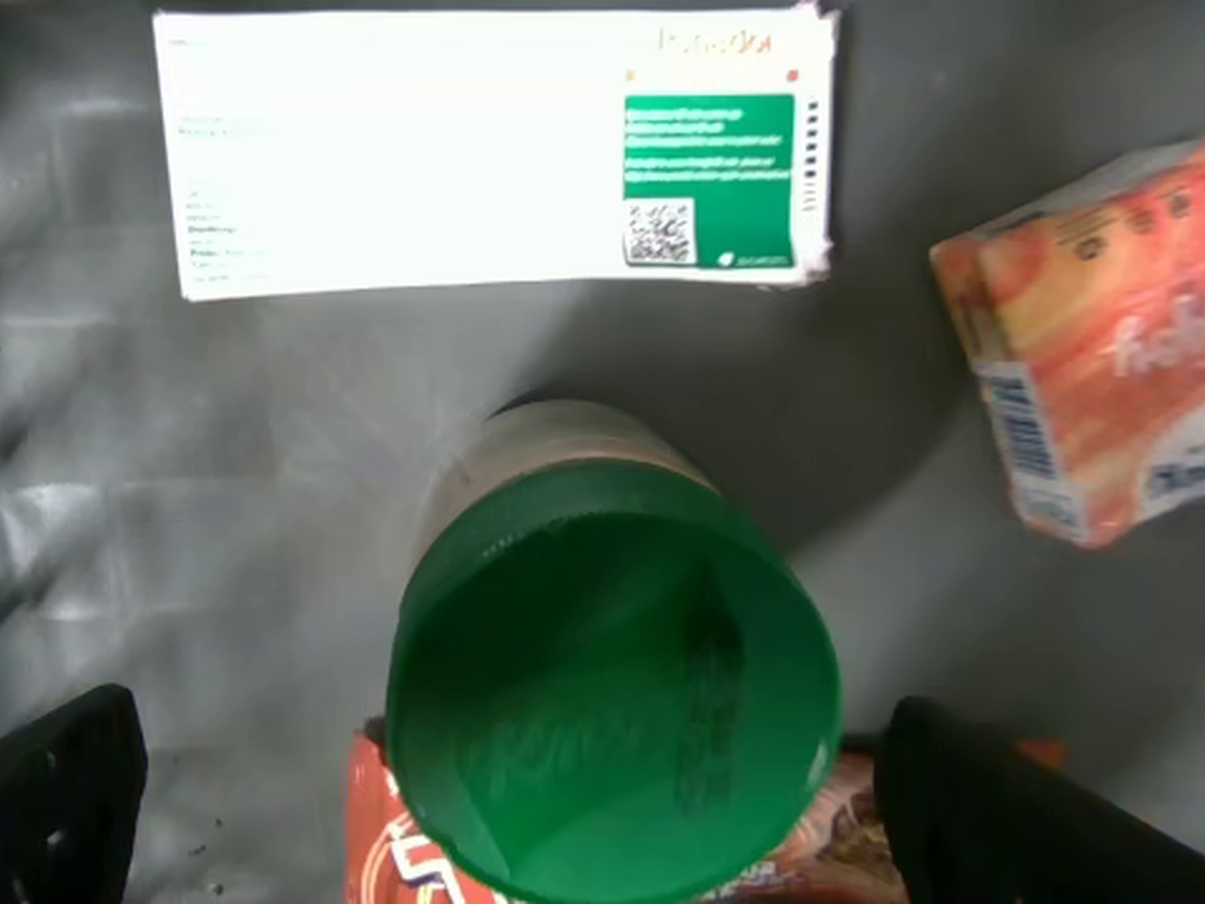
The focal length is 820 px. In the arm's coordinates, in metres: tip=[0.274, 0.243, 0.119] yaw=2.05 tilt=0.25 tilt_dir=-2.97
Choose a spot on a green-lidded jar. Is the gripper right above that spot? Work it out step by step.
Green-lidded jar: at (613, 676)
Where the gripper would land: (503, 722)
Offset right in the picture ≈ 0.014 m
Offset up in the picture ≈ 0.005 m
Picture right, in the arm's axes = (cos(yaw), sin(yaw)) = (cos(2.05), sin(2.05)) = (-0.461, 0.887)
Picture up, in the arm's axes = (-sin(yaw), cos(yaw)) = (-0.887, -0.461)
Move = offset right × picture right + offset up × picture up = 0.014 × (-0.461, 0.887) + 0.005 × (-0.887, -0.461) = (-0.011, 0.010) m
Target = tip + move = (0.274, 0.243) + (-0.011, 0.010) = (0.263, 0.253) m
Length of the move = √((-0.011)² + 0.010²) = 0.015 m
Lined up (within 0.02 m)? 0.015 < 0.02, so yes
